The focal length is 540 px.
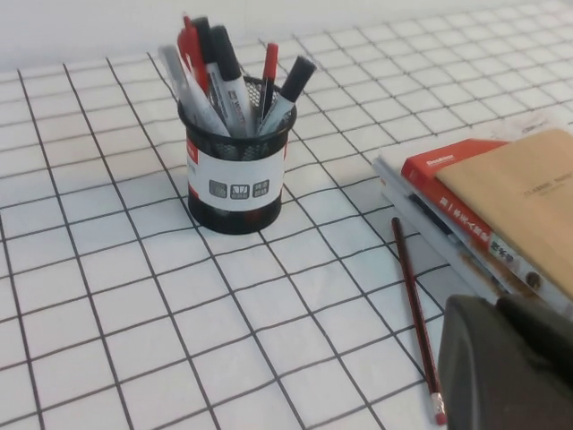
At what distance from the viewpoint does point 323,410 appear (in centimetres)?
35.2

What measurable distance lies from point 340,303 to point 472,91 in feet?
1.235

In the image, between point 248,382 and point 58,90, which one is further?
point 58,90

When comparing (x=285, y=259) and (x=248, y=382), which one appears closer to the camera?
(x=248, y=382)

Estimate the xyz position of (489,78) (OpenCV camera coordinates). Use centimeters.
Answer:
(26.1, -18.1, 68.5)

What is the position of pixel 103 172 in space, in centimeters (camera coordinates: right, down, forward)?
(-16.5, -4.6, 50.5)

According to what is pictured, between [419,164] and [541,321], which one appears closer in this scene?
[541,321]

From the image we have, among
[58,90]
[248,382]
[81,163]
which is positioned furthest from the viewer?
[58,90]

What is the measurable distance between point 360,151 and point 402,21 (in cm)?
33.2

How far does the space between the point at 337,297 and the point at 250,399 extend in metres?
0.107

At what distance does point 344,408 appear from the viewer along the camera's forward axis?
0.354 metres

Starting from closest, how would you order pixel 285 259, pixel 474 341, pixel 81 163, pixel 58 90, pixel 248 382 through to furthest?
pixel 474 341 → pixel 248 382 → pixel 285 259 → pixel 81 163 → pixel 58 90

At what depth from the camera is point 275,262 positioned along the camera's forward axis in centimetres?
44.1

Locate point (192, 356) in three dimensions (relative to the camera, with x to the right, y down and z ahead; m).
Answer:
(-0.061, 0.092, 0.374)

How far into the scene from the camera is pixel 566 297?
0.349 meters

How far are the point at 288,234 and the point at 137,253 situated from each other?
0.126m

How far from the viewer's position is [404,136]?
583 mm

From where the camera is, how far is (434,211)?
44.2 cm

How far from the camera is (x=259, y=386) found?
361 mm

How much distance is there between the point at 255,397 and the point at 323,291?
102 millimetres

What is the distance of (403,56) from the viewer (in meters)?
0.712

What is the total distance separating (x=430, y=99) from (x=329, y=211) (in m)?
0.241

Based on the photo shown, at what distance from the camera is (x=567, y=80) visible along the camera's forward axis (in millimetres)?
694
